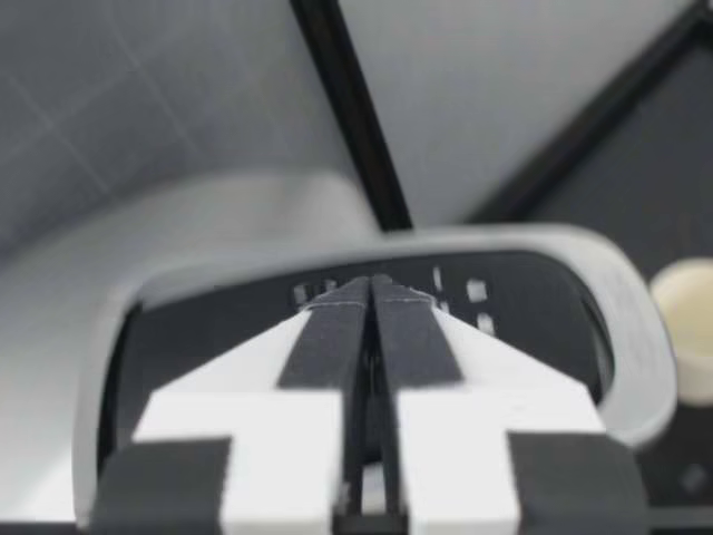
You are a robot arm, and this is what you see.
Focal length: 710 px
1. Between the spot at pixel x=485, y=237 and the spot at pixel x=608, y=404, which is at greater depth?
the spot at pixel x=485, y=237
